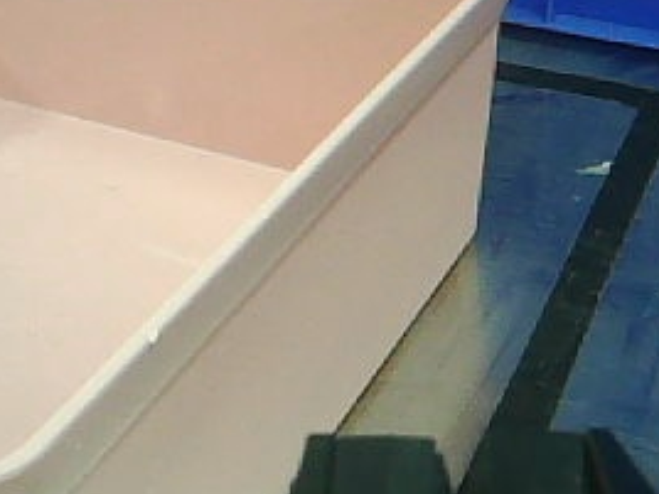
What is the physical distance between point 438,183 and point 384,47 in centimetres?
6.5

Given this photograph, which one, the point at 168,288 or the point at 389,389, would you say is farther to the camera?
the point at 168,288

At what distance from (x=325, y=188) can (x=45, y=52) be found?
9.39 inches

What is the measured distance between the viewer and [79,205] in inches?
17.77

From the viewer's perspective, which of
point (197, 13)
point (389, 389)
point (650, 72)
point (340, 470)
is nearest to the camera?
point (340, 470)

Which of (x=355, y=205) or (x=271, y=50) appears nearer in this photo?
(x=355, y=205)

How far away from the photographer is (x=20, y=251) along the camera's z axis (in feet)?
1.413

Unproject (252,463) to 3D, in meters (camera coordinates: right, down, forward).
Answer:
(-0.018, 0.052, 0.301)

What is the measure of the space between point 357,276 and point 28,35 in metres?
0.222

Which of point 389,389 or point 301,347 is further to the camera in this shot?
point 389,389

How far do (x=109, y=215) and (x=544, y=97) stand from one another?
0.183 meters

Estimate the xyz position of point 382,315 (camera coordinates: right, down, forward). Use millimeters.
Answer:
(15, 20, 357)

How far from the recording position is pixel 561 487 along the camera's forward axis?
0.341ft

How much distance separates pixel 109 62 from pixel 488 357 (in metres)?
0.195

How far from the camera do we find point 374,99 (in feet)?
0.983

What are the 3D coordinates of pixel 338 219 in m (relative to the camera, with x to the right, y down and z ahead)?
(0.002, -0.007, 0.303)

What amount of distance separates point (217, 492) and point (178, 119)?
214 millimetres

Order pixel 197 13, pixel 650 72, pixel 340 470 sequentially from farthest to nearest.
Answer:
pixel 650 72 > pixel 197 13 > pixel 340 470

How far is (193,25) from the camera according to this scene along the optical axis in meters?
0.444

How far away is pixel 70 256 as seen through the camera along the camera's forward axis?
0.426 m

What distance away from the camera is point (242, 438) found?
29.2cm

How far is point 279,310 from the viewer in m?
0.288

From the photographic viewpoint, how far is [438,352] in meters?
0.377
